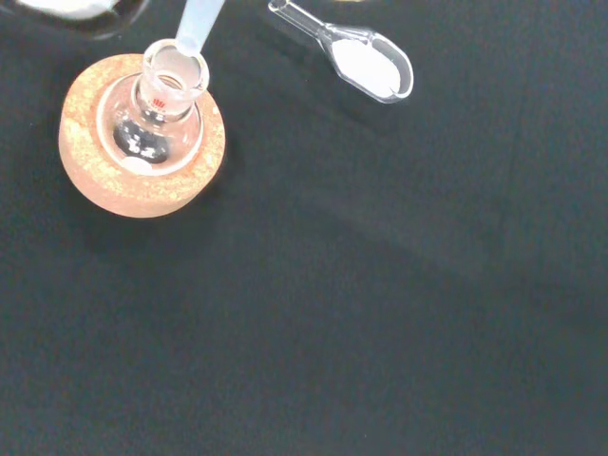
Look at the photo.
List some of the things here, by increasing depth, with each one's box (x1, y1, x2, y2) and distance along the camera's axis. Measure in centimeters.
- glass round-bottom flask: [96, 39, 209, 176], 25.8 cm
- white powder: [121, 157, 152, 174], 27.6 cm
- white powder: [332, 39, 401, 98], 38.3 cm
- glass weighing funnel: [269, 0, 414, 104], 38.4 cm

